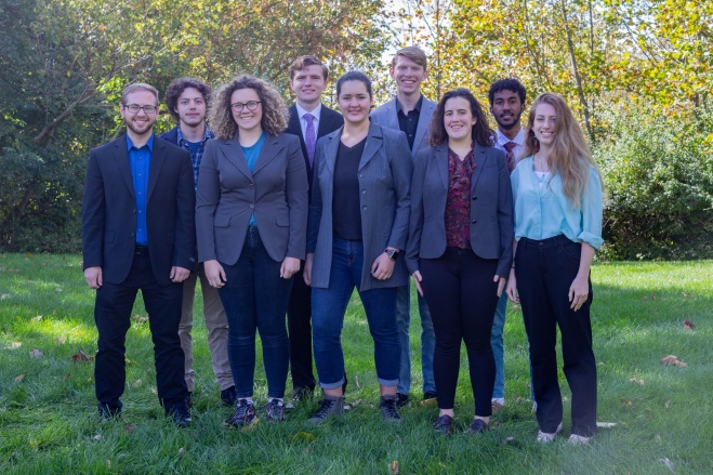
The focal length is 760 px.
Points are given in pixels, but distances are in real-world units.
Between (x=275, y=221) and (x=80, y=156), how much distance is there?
50.4 feet

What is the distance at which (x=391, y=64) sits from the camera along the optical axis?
593 cm

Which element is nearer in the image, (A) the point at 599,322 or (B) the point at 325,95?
(A) the point at 599,322

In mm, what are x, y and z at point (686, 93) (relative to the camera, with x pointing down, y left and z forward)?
(-2986, -6846, 15626)

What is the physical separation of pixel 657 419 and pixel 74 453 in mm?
3721

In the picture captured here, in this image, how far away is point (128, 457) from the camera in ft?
14.4

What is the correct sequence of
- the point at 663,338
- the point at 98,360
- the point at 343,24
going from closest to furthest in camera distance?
the point at 98,360, the point at 663,338, the point at 343,24

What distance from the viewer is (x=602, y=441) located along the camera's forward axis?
15.2 feet

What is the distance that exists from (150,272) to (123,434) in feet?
3.54

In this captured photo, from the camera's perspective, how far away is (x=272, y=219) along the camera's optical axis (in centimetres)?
510

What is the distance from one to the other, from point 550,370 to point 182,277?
8.22ft

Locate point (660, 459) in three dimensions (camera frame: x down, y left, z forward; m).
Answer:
(1.26, -1.72, 4.30)

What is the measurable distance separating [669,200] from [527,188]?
53.1 feet

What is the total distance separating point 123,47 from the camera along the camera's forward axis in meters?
17.5

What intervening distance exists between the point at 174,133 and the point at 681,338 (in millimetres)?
5321

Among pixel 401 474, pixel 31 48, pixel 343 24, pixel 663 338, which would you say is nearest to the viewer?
pixel 401 474

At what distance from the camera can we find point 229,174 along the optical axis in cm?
510

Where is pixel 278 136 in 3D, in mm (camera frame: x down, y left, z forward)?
(-701, 543, 5256)

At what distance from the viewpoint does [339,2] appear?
871 inches

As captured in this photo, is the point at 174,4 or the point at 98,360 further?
the point at 174,4

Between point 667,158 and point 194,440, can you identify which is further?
point 667,158

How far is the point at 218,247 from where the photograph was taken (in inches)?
201

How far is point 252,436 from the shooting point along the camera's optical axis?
15.7ft
